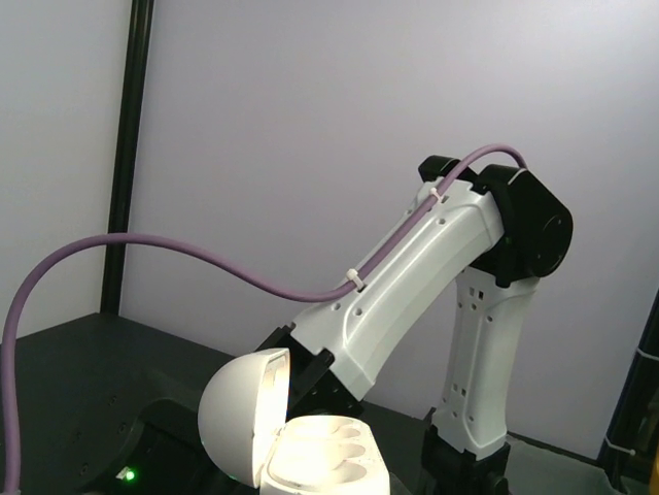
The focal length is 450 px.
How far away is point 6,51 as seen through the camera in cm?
66.1

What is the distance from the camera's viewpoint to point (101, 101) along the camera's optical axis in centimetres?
85.1

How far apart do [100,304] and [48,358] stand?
0.864ft

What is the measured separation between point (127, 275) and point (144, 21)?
52.8cm

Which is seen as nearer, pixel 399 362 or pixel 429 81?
pixel 429 81

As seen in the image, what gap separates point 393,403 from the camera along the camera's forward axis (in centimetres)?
83.9

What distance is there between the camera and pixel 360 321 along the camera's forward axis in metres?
0.305

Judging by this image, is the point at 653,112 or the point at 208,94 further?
the point at 208,94

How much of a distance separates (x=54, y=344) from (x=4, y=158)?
1.068 feet

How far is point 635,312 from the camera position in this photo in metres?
0.717

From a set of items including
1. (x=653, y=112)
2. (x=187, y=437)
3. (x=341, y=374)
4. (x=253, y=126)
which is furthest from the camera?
(x=253, y=126)

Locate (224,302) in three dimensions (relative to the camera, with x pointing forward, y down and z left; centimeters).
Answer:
(92.2, 11.4, 21.6)

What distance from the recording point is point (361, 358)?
0.997ft

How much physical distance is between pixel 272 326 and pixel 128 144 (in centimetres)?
47.7

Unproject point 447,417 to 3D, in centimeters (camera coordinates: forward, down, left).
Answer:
(46.4, 17.6, -12.2)

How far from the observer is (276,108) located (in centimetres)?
84.0

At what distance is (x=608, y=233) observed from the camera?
712 mm

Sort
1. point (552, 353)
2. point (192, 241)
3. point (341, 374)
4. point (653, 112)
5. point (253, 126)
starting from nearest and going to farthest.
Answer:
point (341, 374), point (653, 112), point (552, 353), point (253, 126), point (192, 241)

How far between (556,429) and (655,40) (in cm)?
63.4

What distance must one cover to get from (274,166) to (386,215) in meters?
0.234

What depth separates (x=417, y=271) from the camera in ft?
1.064

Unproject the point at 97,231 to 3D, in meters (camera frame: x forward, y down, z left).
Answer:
(0.926, -0.033, 0.486)

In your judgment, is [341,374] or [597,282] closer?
[341,374]
